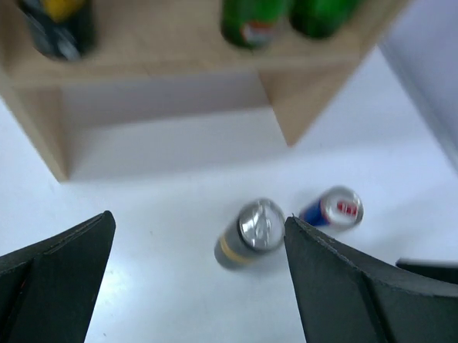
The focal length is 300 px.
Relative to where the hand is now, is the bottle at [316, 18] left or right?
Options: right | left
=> right
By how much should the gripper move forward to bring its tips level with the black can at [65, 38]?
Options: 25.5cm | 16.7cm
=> 16.7cm
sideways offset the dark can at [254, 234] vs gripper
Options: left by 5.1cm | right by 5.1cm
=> right by 5.1cm
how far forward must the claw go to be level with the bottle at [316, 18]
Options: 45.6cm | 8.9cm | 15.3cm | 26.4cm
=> 26.4cm
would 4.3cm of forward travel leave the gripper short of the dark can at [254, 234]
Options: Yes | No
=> Yes
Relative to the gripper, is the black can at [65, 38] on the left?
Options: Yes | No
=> Yes
